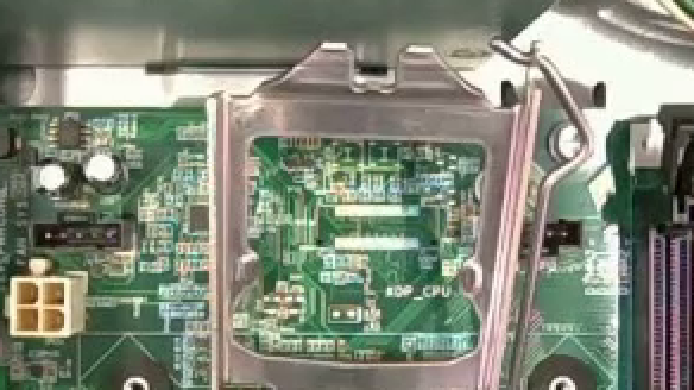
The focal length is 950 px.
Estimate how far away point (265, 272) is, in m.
0.167
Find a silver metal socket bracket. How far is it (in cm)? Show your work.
Location: (322, 101)
Opposite edges: (211, 246), (518, 249)
Span in pixels = sqrt((518 - 211)^2 + (249 - 246)^2) = 307 px
Real span: about 4.7 cm
Distance = focal length * real span / span in pixels = 950 * 4.7 / 307 = 14.5 cm
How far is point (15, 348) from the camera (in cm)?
16.6
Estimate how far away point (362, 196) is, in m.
0.167
